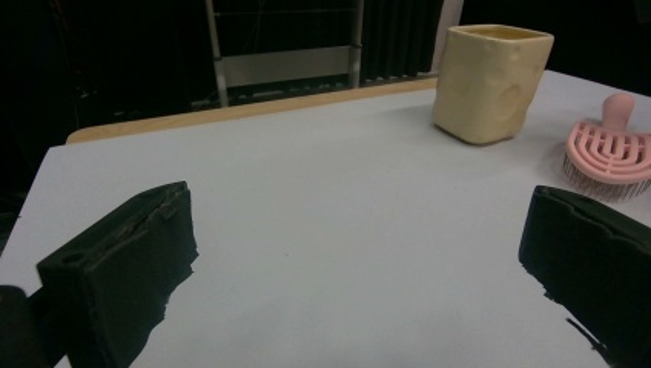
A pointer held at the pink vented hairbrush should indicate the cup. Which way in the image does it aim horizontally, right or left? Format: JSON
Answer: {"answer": "left"}
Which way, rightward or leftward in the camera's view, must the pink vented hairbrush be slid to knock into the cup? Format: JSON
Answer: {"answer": "leftward"}
